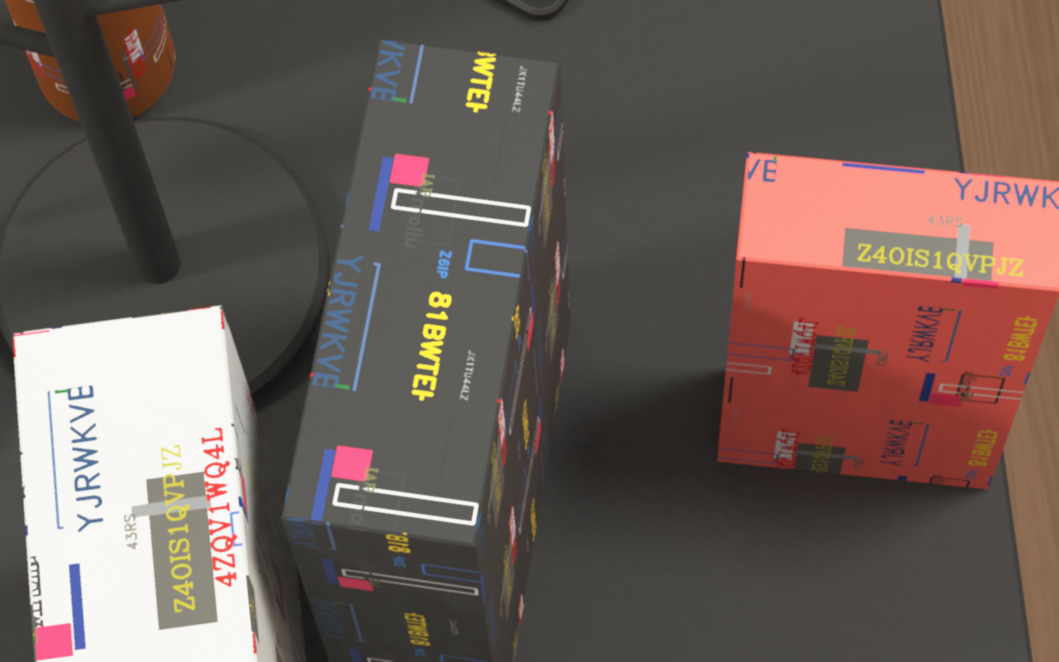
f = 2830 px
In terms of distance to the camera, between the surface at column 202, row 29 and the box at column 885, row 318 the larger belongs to the surface at column 202, row 29.
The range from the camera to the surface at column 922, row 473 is 100.0 cm.
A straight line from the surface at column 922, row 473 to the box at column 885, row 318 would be 13.7 cm long.
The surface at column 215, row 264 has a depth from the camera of 103.5 cm.
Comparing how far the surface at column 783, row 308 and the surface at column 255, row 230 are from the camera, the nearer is the surface at column 783, row 308.
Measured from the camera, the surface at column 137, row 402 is 82.0 cm away.
